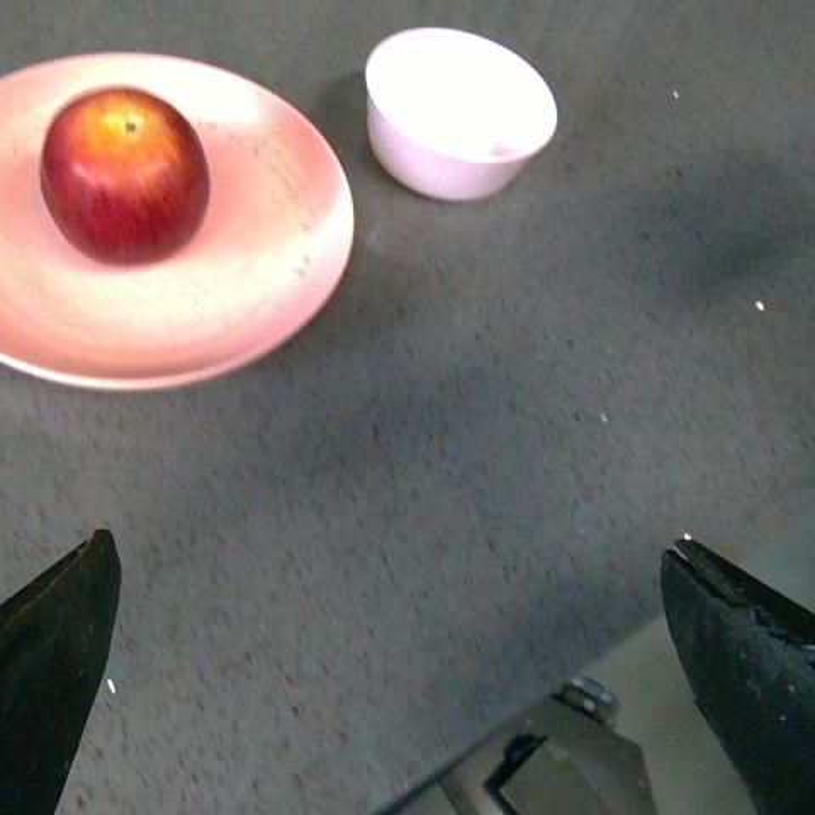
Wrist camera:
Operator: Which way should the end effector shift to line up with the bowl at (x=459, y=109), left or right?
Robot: Right.
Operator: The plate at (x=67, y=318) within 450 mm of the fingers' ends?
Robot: Yes.
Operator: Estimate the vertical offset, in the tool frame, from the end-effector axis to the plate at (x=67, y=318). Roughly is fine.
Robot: Down: 0.05 m.
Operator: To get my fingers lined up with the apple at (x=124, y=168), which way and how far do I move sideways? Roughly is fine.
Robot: Left: 0.10 m.
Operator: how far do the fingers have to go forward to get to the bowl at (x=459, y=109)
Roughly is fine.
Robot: ~0.42 m.
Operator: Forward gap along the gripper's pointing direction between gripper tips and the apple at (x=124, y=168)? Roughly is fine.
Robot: ~0.23 m.
